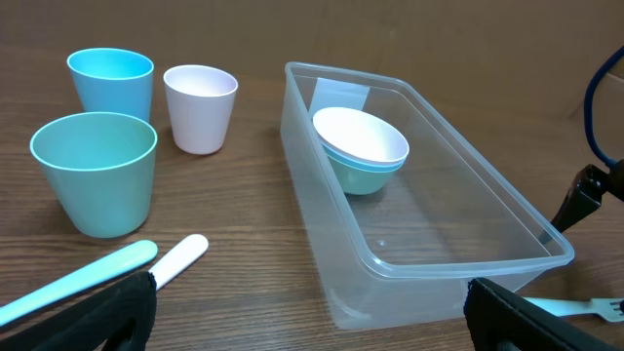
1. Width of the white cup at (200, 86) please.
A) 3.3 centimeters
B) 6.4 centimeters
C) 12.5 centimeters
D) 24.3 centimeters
B
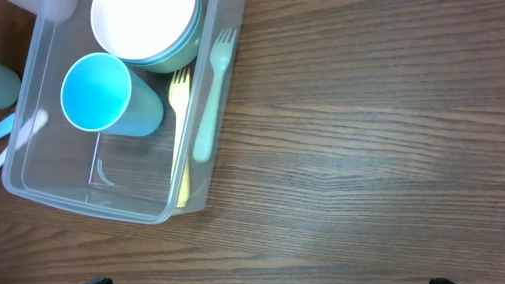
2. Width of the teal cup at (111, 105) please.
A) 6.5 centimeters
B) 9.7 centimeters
B
